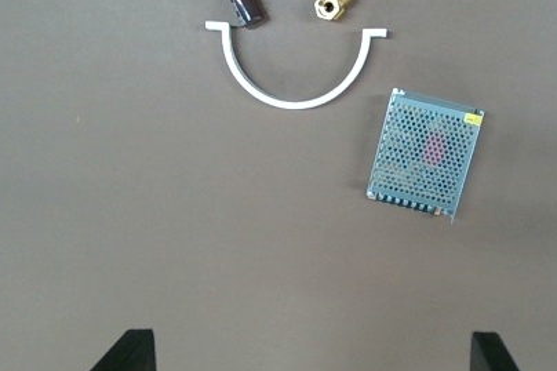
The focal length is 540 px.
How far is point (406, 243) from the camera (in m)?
0.642
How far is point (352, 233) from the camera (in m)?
0.643
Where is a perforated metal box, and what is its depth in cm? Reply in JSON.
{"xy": [429, 133], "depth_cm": 58.3}
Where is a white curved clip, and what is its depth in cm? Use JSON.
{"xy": [224, 28], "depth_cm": 58.5}
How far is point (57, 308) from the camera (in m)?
0.676
